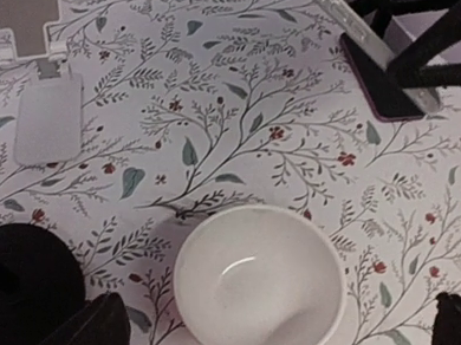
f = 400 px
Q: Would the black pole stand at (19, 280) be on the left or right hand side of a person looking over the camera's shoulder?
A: Left.
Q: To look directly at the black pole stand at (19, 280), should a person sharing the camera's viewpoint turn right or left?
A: Left.
